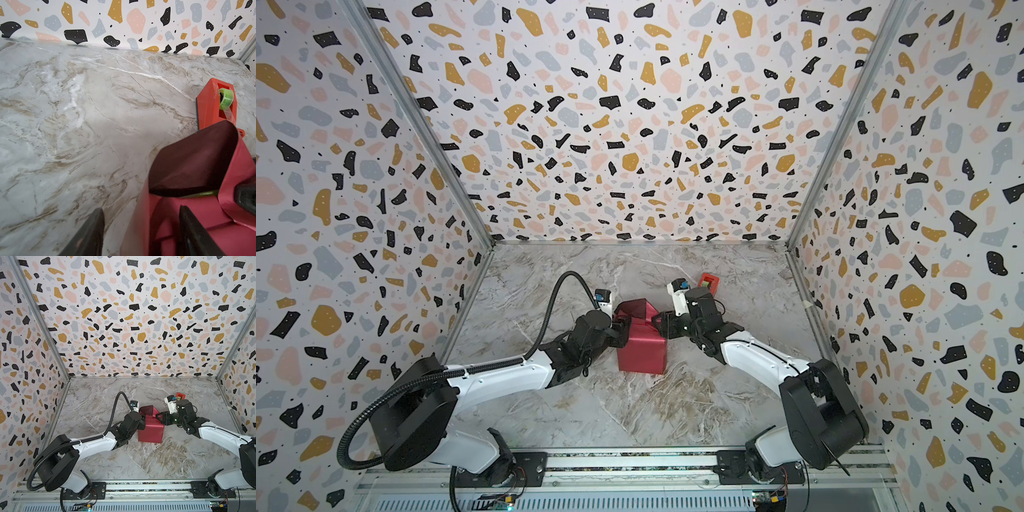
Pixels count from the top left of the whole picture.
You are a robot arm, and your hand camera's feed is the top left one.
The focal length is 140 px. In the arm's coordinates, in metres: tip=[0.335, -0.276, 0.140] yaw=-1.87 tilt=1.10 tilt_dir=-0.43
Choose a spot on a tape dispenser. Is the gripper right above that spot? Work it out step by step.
Tape dispenser: pixel (217, 104)
Where the gripper would land: (118, 232)
Offset right in the image ~ 0.178 m
Offset up in the image ~ 0.203 m
Image right, in the arm's axes = (cos(yaw), sin(yaw)) = (cos(-1.87), sin(-1.87)) = (-0.295, -0.956)
Image up, in the arm's axes = (-sin(yaw), cos(yaw)) = (0.956, -0.295)
Move = offset right * image right + offset up * image up = 0.178 * (-0.295, -0.956) + 0.203 * (0.956, -0.295) = (0.142, -0.230) m
Target = tip + move = (0.335, -0.276) + (0.142, -0.230) = (0.477, -0.506) m
Distance to move = sqrt(0.142**2 + (-0.230)**2) = 0.270 m
Lined up (within 0.02 m)? 0.270 >= 0.02, so no
